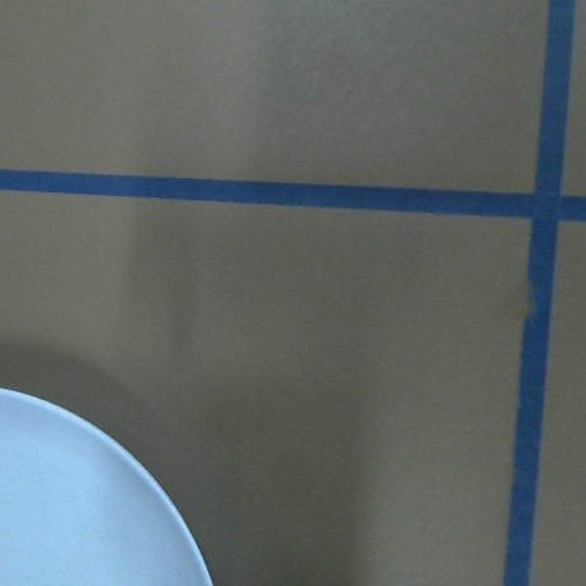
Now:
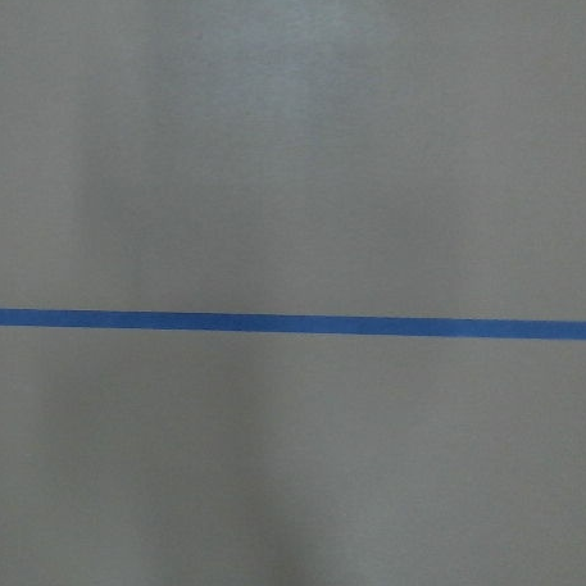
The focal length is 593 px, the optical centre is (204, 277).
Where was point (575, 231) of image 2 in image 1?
[449, 75]
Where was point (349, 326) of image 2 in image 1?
[165, 188]
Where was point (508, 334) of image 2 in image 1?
[353, 203]
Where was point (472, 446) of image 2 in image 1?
[298, 340]
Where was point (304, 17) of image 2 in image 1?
out of view
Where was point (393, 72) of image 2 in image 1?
out of view
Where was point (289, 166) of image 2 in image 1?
out of view
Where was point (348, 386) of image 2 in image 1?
[158, 260]
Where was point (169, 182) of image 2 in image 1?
out of view
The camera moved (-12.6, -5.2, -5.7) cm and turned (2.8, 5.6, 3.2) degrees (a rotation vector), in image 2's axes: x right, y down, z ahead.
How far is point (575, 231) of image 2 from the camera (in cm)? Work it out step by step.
Same point in image 1: (449, 75)
Lens distortion: small
Without the rotation = (449, 75) rotated by (-2.8, -5.6, -3.2) degrees = (370, 102)
Disparity in x = 370 - 575 = -205 px
Pixels from centre = 370 - 204 = 166 px
Depth = (focal length * move right - pixels from centre * move ahead) / disparity = (593 * (-12.6) - 166 * (-5.7)) / (-205) = (-7471.8 - (-946.2)) / (-205) = -6525.6 / (-205) = 31.8 cm
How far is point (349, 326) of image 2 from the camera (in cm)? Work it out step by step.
Same point in image 1: (165, 188)
Lens distortion: small
Without the rotation = (165, 188) rotated by (-2.8, -5.6, -3.2) degrees = (103, 221)
Disparity in x = 103 - 349 = -246 px
Pixels from centre = 103 - 204 = -101 px
Depth = (focal length * move right - pixels from centre * move ahead) / disparity = (593 * (-12.6) - (-101) * (-5.7)) / (-246) = (-7471.8 - 575.7) / (-246) = -8047.5 / (-246) = 32.7 cm
